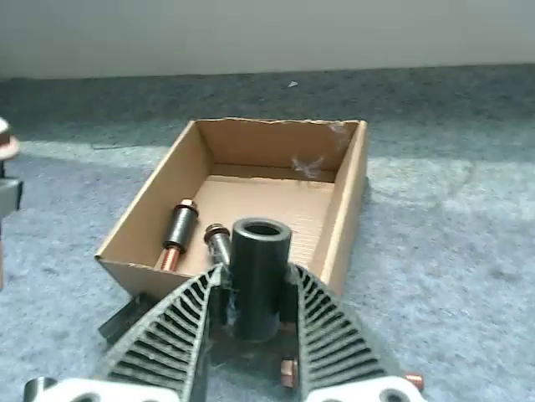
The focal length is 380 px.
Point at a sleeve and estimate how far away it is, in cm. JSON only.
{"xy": [260, 252], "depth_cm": 10.2}
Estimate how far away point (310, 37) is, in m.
0.431
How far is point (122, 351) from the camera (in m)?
0.080
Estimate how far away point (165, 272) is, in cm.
22.2
